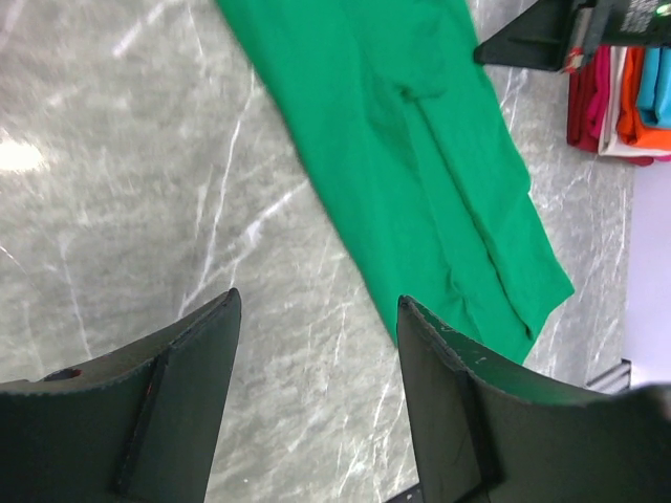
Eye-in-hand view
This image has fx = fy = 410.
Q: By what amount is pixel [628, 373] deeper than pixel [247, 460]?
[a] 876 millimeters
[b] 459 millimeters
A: [b] 459 millimeters
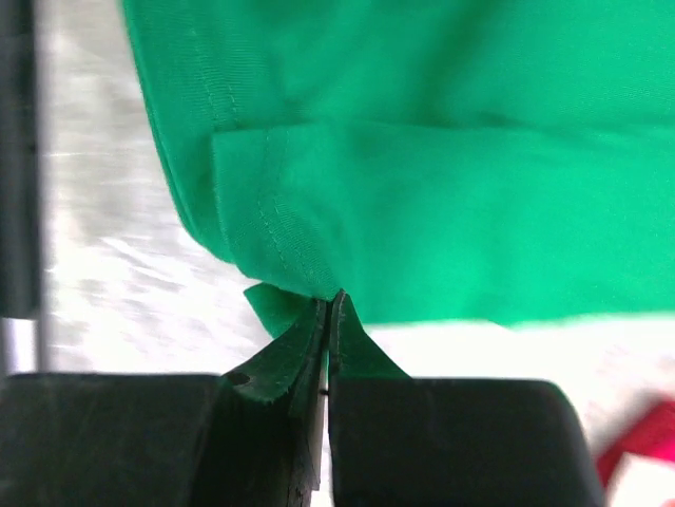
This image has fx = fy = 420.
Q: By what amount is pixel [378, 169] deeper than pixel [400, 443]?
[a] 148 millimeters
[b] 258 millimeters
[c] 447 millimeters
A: [a] 148 millimeters
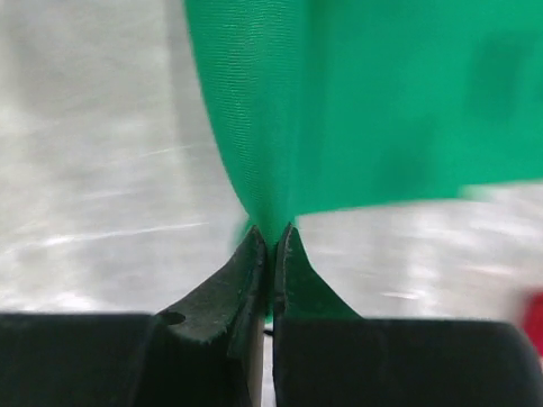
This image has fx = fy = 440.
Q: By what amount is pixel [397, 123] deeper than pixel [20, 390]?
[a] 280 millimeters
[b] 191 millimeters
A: [b] 191 millimeters
